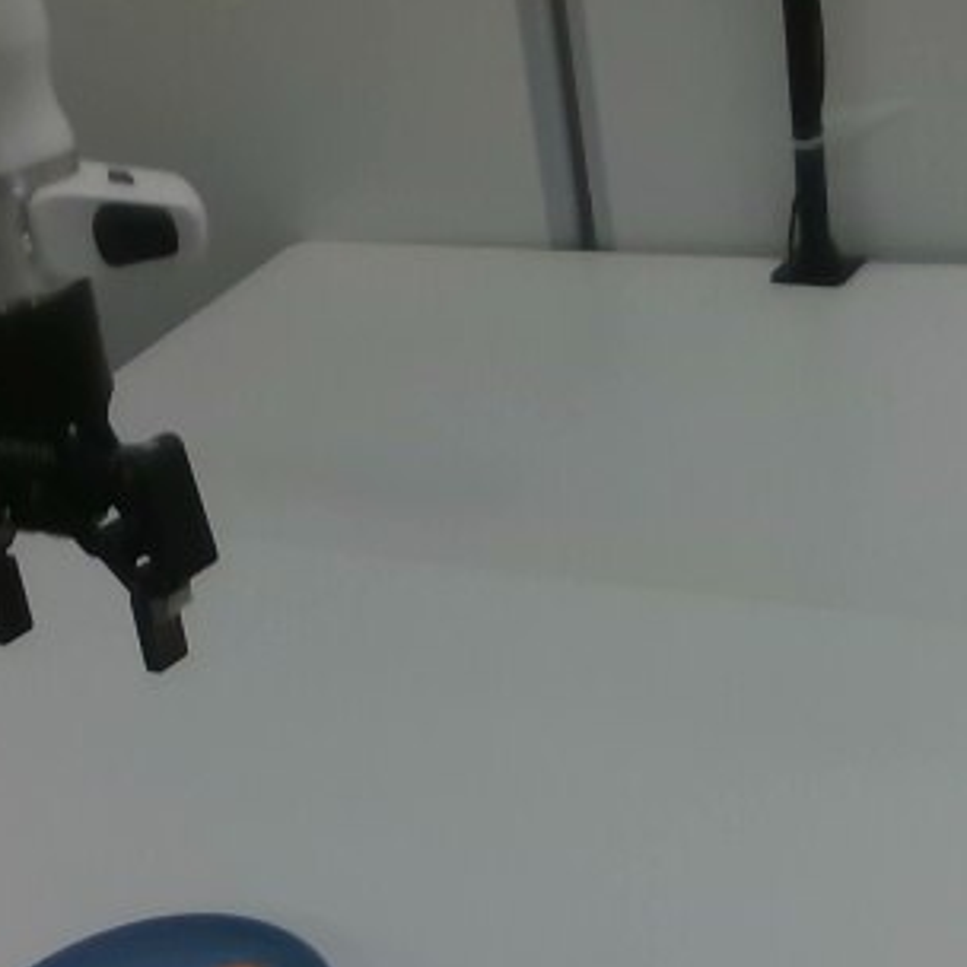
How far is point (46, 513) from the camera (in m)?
0.818
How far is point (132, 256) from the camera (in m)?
0.764
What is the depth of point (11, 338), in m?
0.761
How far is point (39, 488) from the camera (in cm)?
80.0
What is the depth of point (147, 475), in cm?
78.0
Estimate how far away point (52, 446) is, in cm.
79.7
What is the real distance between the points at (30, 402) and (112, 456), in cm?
4.0
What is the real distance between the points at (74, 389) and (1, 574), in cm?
12.5
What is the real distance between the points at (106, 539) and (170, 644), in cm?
5.3
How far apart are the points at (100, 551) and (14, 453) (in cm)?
5.6
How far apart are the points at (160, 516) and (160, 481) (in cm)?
1.4
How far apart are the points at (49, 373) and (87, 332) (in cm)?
2.6
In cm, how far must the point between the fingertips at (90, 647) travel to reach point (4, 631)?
4.5
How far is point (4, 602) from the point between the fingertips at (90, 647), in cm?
4.7
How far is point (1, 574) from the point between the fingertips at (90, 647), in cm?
5.4
